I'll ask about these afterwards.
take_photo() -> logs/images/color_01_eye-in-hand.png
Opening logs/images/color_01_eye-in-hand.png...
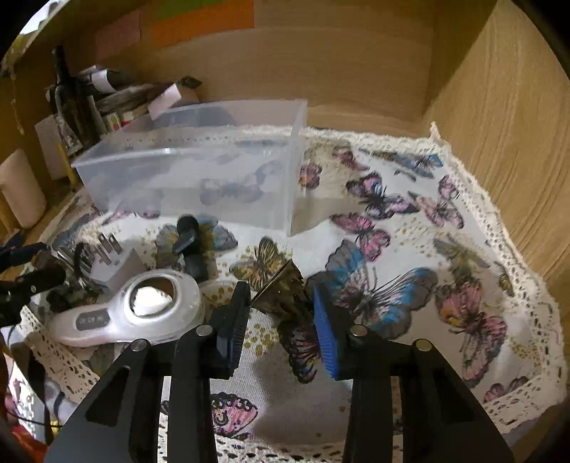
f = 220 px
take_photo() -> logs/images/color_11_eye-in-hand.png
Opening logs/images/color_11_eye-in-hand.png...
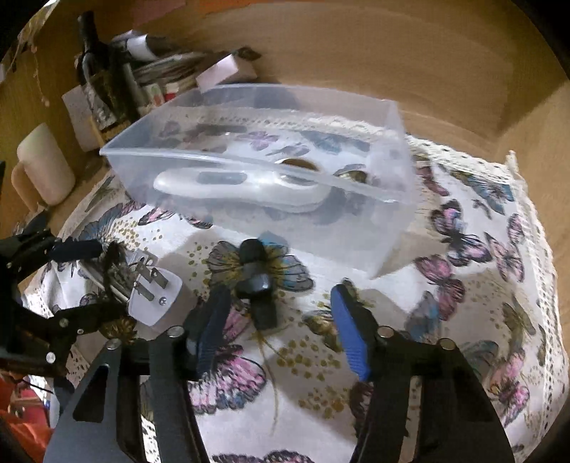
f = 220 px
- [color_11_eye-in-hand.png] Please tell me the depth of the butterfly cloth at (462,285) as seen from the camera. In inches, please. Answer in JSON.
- {"result_in": 5.1}
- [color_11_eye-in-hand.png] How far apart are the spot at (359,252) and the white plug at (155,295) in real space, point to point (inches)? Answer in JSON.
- {"result_in": 5.0}
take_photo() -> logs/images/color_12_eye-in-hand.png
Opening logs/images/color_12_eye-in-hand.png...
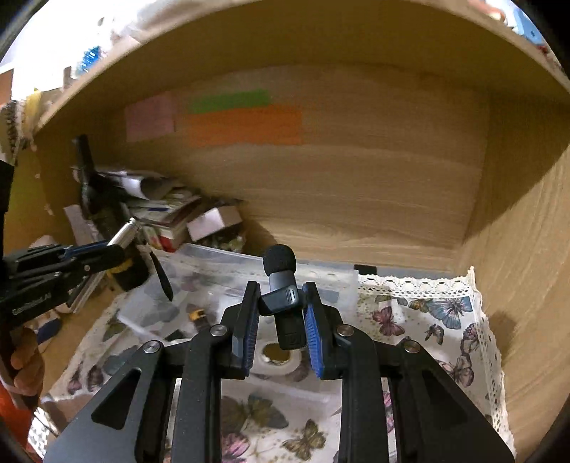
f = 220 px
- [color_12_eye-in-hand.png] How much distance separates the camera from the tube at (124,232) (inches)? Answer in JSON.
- {"result_in": 6.2}
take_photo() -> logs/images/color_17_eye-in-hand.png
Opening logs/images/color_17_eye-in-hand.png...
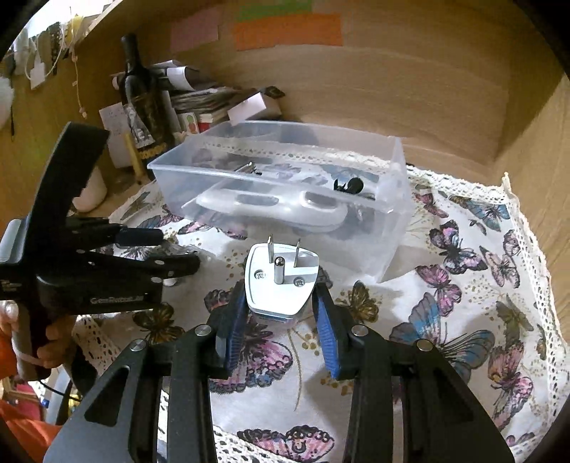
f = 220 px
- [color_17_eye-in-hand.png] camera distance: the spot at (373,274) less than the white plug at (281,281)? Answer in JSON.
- {"result": false}
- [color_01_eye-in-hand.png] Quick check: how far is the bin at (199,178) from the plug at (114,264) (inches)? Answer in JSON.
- {"result_in": 3.6}
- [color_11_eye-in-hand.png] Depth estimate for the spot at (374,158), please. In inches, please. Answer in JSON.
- {"result_in": 8.7}
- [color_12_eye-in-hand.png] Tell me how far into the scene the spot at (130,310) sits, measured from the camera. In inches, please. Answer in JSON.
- {"result_in": 11.3}
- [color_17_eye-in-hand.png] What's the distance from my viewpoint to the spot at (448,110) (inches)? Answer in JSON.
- {"result_in": 9.5}
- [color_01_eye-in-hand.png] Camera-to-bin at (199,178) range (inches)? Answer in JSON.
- {"result_in": 6.1}
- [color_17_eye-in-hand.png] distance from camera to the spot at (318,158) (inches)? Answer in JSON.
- {"result_in": 13.0}
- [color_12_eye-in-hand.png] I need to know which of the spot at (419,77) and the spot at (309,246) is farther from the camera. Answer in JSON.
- {"result": "spot at (309,246)"}
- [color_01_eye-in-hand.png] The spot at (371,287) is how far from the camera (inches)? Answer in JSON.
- {"result_in": 5.6}
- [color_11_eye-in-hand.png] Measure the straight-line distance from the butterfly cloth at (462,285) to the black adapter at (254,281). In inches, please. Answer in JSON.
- {"result_in": 6.4}
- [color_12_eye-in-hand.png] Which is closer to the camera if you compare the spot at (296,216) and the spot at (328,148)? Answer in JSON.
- {"result": "spot at (328,148)"}
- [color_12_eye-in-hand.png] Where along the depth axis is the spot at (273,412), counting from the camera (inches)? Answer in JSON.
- {"result_in": 6.9}
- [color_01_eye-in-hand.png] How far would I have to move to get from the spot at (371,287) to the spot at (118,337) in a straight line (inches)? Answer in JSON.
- {"result_in": 6.7}
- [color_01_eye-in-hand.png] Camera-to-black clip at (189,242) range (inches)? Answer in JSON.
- {"result_in": 5.6}
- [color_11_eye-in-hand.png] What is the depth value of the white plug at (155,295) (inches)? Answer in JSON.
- {"result_in": 4.5}
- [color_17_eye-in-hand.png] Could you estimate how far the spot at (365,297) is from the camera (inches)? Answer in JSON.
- {"result_in": 6.3}
